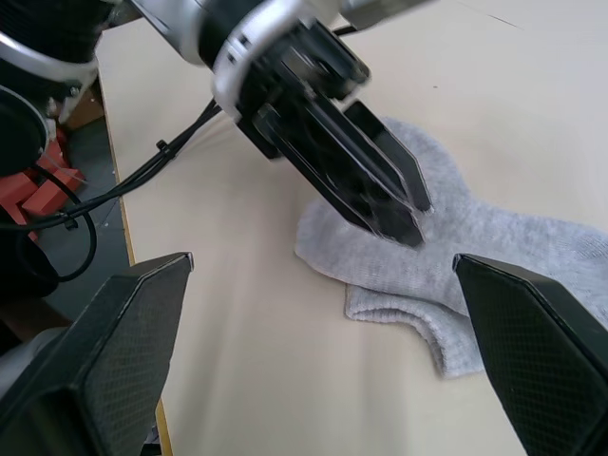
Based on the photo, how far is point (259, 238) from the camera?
240mm

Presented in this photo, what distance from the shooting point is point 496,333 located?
0.276ft

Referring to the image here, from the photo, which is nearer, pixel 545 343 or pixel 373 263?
pixel 545 343

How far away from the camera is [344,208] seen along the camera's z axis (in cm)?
15.8

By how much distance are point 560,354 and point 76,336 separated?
0.081m

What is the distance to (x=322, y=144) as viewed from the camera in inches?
5.58

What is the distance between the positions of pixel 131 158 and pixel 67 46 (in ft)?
0.451

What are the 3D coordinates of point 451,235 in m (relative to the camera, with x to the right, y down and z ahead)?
(0.082, 0.005, 0.204)

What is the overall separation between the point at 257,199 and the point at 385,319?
124 millimetres

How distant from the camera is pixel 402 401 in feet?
0.542

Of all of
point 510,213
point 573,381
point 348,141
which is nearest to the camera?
point 573,381

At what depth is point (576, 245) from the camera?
0.609ft

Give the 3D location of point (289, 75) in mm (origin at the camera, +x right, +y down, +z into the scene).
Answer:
(-6, -58, 144)

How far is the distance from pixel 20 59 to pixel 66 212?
0.530 ft

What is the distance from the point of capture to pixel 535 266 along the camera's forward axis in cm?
18.8

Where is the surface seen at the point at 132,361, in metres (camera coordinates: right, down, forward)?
(-0.031, 0.025, 0.067)

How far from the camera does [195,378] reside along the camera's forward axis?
0.194 meters

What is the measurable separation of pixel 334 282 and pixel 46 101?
0.205 meters

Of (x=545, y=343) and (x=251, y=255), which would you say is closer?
(x=545, y=343)

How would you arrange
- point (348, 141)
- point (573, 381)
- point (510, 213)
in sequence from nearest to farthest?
point (573, 381), point (348, 141), point (510, 213)

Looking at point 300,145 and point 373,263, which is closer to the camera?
point 300,145

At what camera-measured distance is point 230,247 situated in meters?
0.243

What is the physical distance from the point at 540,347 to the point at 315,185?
0.103 meters
